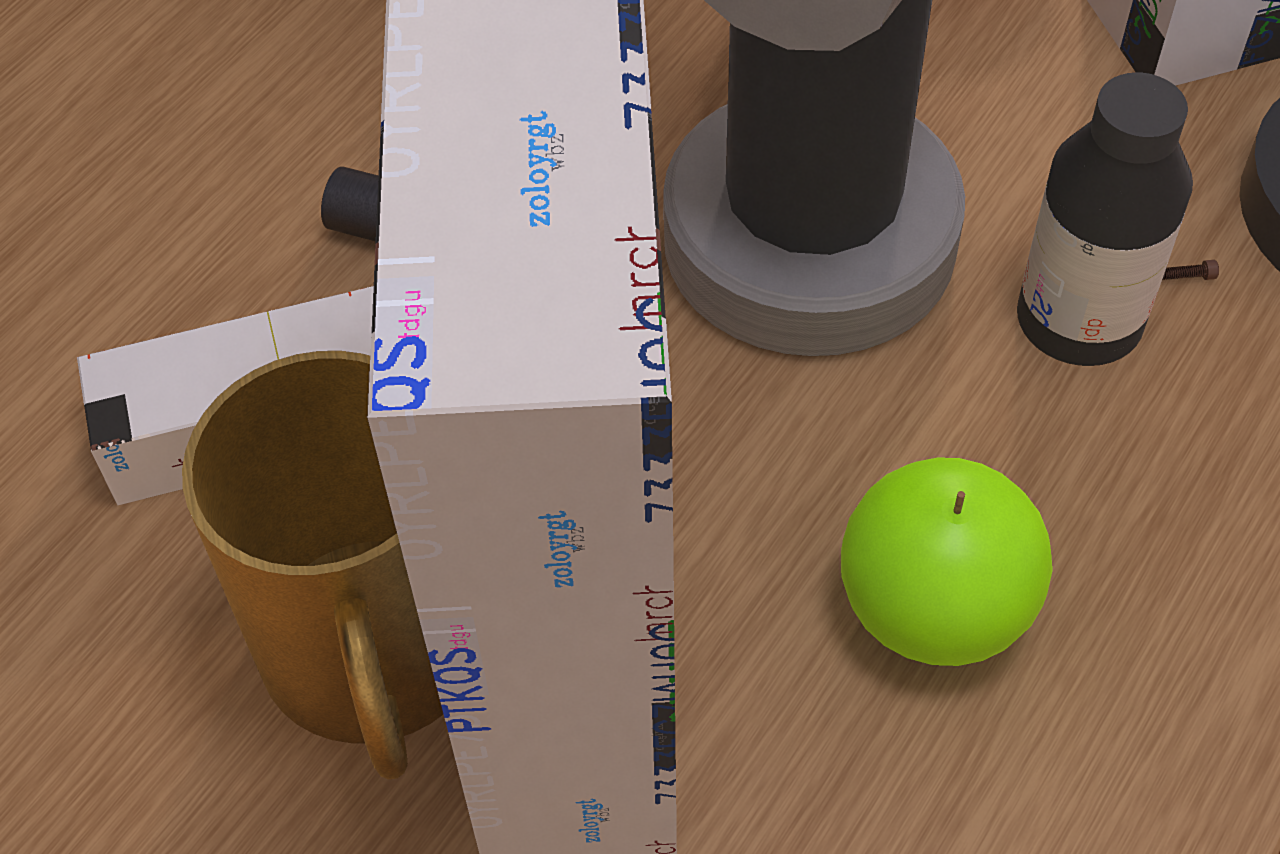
the bottle aperture needed	4.8 cm.
the bottle distance from viewpoint	62.7 cm.
